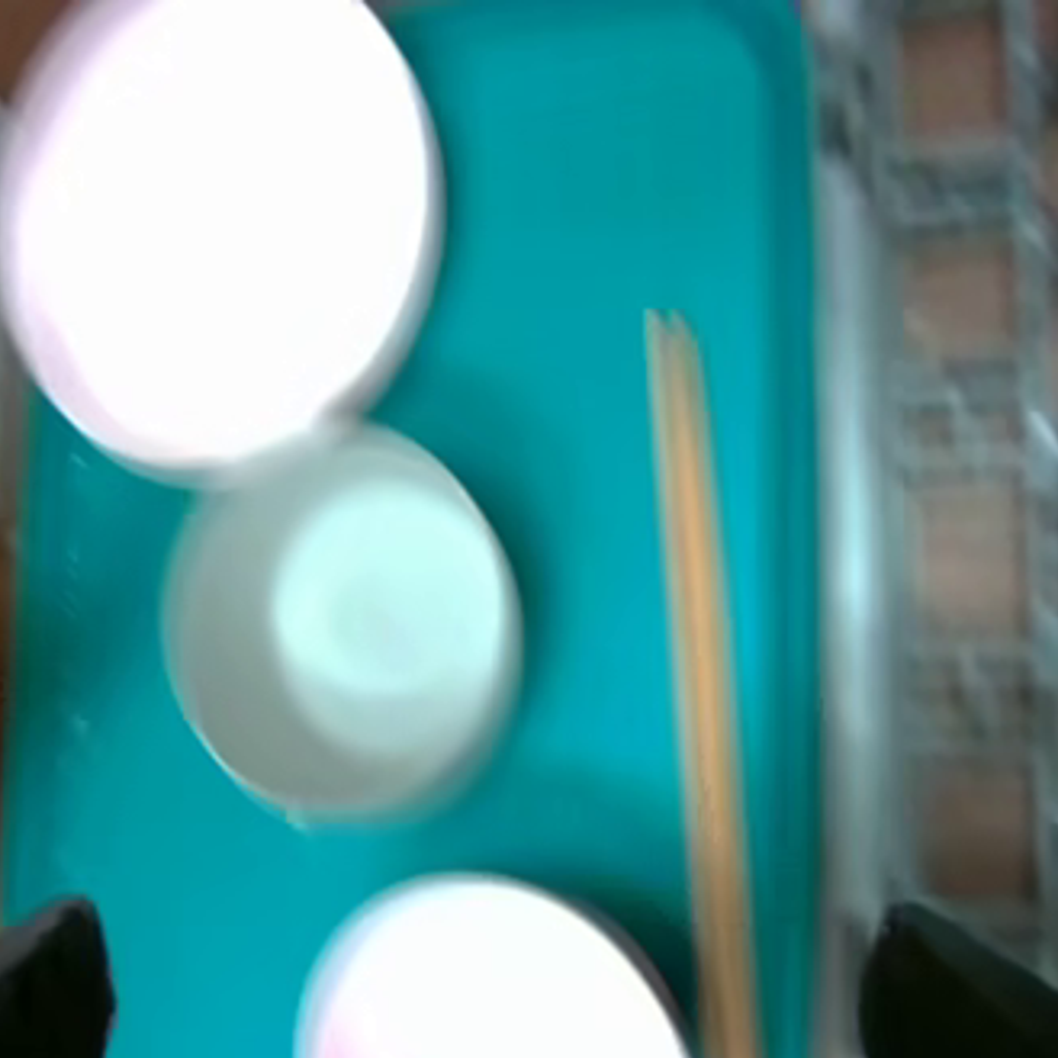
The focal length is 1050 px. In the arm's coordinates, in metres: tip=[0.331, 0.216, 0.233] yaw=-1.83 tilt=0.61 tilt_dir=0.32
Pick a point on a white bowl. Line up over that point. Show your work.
White bowl: at (339, 599)
Going straight down, the gripper lands at: (765, 743)
Gap right in the image ≈ -0.145 m
Gap up in the image ≈ 0.044 m
Image right, in the arm's axes = (cos(yaw), sin(yaw)) = (cos(-1.83), sin(-1.83)) = (-0.256, -0.967)
Image up, in the arm's axes = (-sin(yaw), cos(yaw)) = (0.967, -0.256)
Move = gap right · image right + gap up · image up = -0.145 · (-0.256, -0.967) + 0.044 · (0.967, -0.256) = (0.080, 0.129) m
New position = tip + move = (0.331, 0.216) + (0.080, 0.129) = (0.411, 0.345) m
Distance to move = √(0.080² + 0.129²) = 0.152 m
Already lined up (within 0.02 m)? 0.152 ≥ 0.02, so no
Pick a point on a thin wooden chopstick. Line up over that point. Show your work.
Thin wooden chopstick: at (696, 564)
Going straight down, the gripper lands at: (765, 743)
Gap right in the image ≈ -0.021 m
Gap up in the image ≈ 0.055 m
Image right, in the arm's axes = (cos(yaw), sin(yaw)) = (cos(-1.83), sin(-1.83)) = (-0.256, -0.967)
Image up, in the arm's axes = (-sin(yaw), cos(yaw)) = (0.967, -0.256)
Move = gap right · image right + gap up · image up = -0.021 · (-0.256, -0.967) + 0.055 · (0.967, -0.256) = (0.059, 0.006) m
New position = tip + move = (0.331, 0.216) + (0.059, 0.006) = (0.390, 0.222) m
Distance to move = √(0.059² + 0.006²) = 0.059 m
Already lined up (within 0.02 m)? 0.059 ≥ 0.02, so no
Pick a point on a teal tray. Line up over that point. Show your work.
Teal tray: at (625, 117)
Going straight down, the gripper lands at: (765, 743)
Gap right in the image ≈ -0.043 m
Gap up in the image ≈ 0.204 m
Image right, in the arm's axes = (cos(yaw), sin(yaw)) = (cos(-1.83), sin(-1.83)) = (-0.256, -0.967)
Image up, in the arm's axes = (-sin(yaw), cos(yaw)) = (0.967, -0.256)
Move = gap right · image right + gap up · image up = -0.043 · (-0.256, -0.967) + 0.204 · (0.967, -0.256) = (0.208, -0.011) m
New position = tip + move = (0.331, 0.216) + (0.208, -0.011) = (0.539, 0.205) m
Distance to move = √(0.208² + (-0.011)²) = 0.208 m
Already lined up (within 0.02 m)? 0.208 ≥ 0.02, so no
